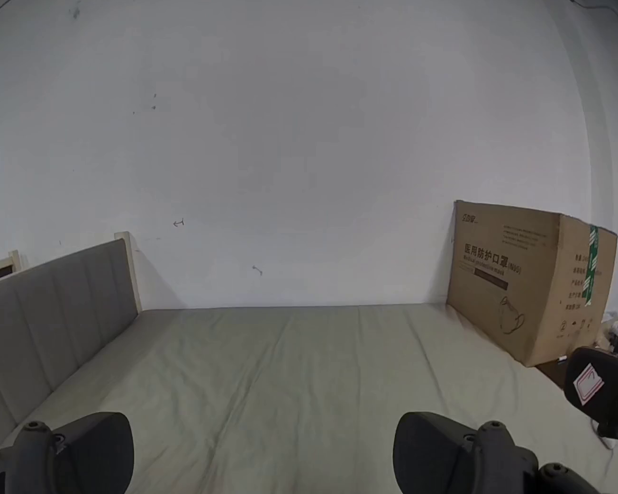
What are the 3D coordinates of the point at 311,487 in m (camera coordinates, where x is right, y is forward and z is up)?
(0.023, 0.325, -0.391)

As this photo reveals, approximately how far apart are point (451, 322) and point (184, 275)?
3.831ft

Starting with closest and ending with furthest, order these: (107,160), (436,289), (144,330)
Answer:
(144,330)
(107,160)
(436,289)

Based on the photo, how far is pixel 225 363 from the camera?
69.3 centimetres

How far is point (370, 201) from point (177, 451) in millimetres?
1097

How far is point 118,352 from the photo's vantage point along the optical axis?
2.274 ft

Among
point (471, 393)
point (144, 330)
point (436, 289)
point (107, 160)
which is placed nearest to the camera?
point (471, 393)

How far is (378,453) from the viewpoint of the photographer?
399 millimetres

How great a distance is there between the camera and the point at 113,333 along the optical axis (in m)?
0.81

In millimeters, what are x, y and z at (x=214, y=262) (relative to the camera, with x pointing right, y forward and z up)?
(-404, 1109, -61)

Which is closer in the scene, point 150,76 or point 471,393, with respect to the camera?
point 471,393

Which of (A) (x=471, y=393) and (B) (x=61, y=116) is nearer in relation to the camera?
(A) (x=471, y=393)

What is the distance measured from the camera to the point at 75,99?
2.891 feet

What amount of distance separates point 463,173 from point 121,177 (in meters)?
1.57

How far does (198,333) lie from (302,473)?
2.160 ft

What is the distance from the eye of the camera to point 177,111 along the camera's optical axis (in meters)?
0.99

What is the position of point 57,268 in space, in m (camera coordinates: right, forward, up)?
(-0.745, 0.564, -0.030)

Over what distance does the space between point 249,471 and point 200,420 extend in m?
0.18

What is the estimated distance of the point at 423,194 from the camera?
116.4cm

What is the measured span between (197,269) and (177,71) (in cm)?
91.6

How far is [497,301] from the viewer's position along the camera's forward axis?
87.3cm

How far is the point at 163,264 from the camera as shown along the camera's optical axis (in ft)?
3.54

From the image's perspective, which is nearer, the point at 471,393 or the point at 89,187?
the point at 471,393
